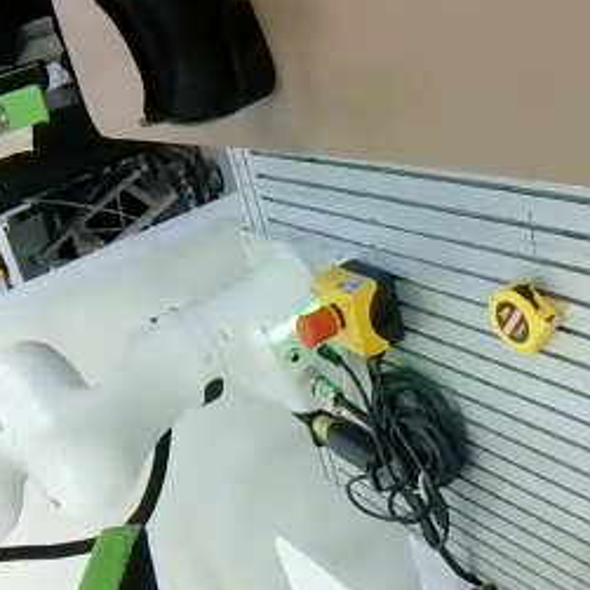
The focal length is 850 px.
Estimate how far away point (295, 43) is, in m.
0.592
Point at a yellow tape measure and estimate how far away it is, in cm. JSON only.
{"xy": [520, 313], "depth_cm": 71.4}
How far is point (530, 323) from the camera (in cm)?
70.7
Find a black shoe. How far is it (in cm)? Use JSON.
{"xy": [191, 31], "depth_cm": 57.8}
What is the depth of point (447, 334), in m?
0.859
